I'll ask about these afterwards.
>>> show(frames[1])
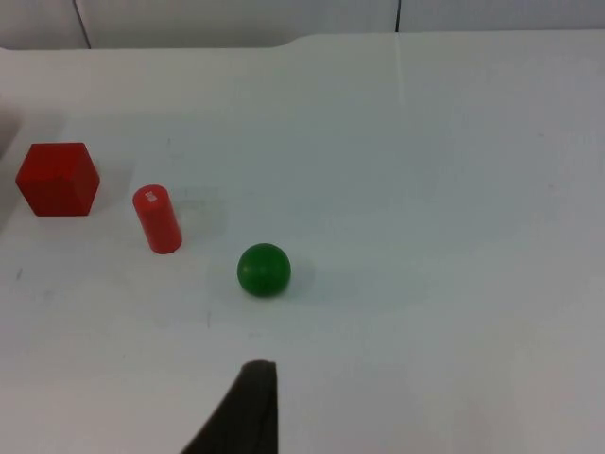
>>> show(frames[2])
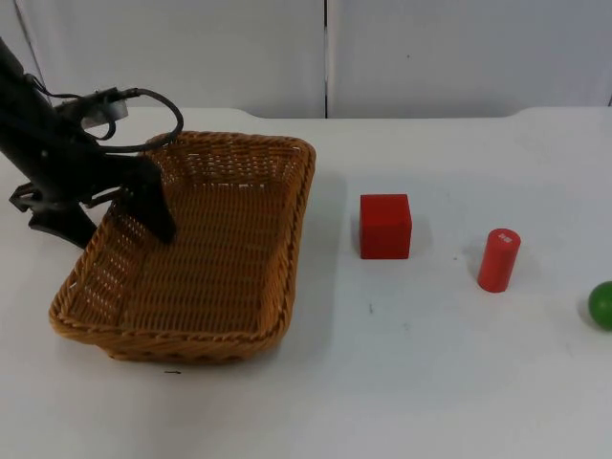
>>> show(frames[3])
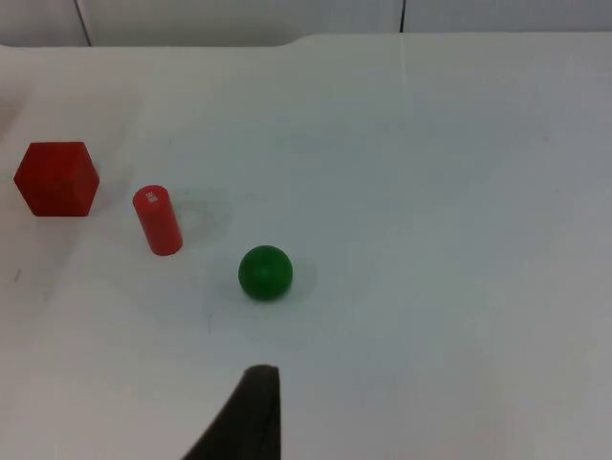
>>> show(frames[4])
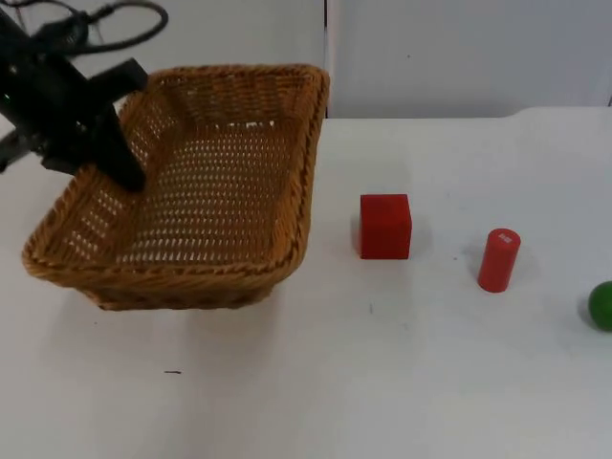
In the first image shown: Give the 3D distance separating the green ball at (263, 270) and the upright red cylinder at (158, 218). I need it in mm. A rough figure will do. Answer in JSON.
{"answer_mm": 99}
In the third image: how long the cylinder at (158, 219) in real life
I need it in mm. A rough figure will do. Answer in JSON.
{"answer_mm": 65}
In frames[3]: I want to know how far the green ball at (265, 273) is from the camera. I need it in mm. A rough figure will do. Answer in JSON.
{"answer_mm": 453}
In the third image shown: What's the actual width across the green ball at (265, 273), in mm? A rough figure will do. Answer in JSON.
{"answer_mm": 43}
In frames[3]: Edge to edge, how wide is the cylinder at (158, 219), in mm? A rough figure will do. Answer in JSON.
{"answer_mm": 28}
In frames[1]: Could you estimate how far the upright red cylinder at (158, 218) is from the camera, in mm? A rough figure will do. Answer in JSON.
{"answer_mm": 476}
